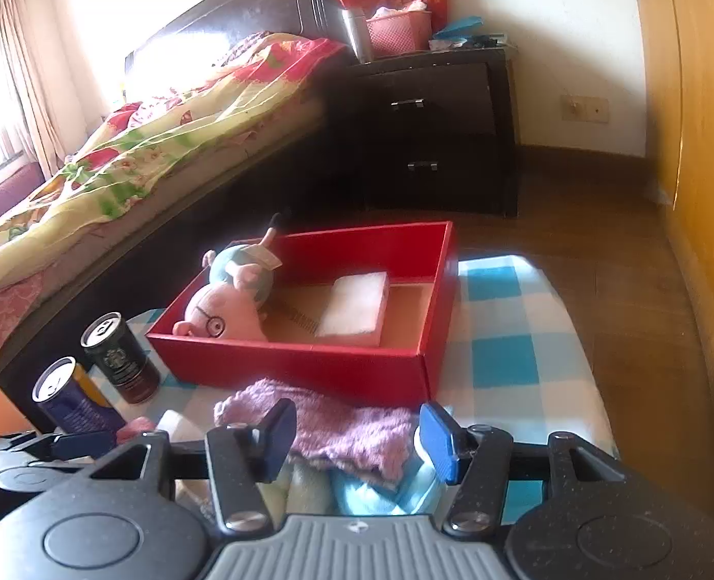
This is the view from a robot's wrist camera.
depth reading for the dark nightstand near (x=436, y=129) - 37.3 inches
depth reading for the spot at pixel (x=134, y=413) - 13.8 inches
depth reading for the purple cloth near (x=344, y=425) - 9.9 inches
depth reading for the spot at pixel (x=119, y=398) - 14.7 inches
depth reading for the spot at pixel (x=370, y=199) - 47.3 inches
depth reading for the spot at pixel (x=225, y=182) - 31.5 inches
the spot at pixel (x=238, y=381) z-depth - 13.2 inches
